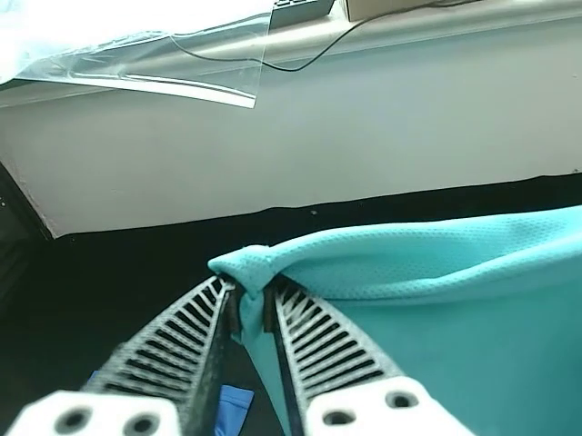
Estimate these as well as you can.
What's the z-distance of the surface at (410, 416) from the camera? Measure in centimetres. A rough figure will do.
~7 cm
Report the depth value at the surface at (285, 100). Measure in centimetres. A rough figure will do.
~55 cm
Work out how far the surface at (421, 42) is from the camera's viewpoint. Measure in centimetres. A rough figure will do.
~51 cm
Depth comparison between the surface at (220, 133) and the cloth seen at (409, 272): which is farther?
the surface at (220, 133)
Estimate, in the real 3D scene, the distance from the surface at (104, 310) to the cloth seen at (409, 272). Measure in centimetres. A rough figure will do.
~54 cm
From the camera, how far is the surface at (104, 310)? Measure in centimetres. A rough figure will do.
~57 cm
